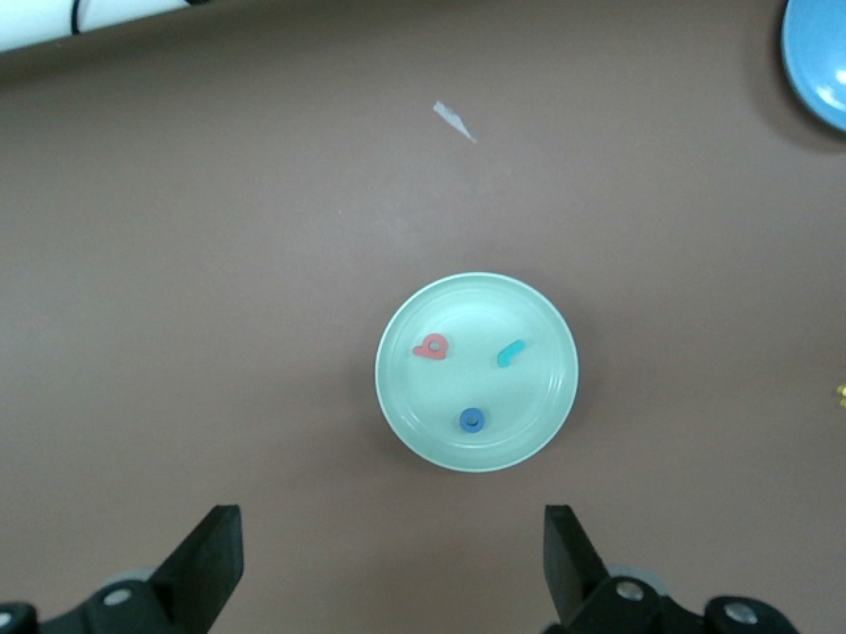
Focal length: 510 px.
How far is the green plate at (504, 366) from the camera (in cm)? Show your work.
True span ~ 19.6 cm
Edges: (376, 371), (576, 371)
Span in pixels = 576 - 376 = 200 px
Depth = focal length * true span / span in pixels = 510 * 19.6 / 200 = 50.0 cm
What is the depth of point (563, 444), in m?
0.532
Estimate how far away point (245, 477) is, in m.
0.535
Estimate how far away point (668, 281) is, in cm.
51.6
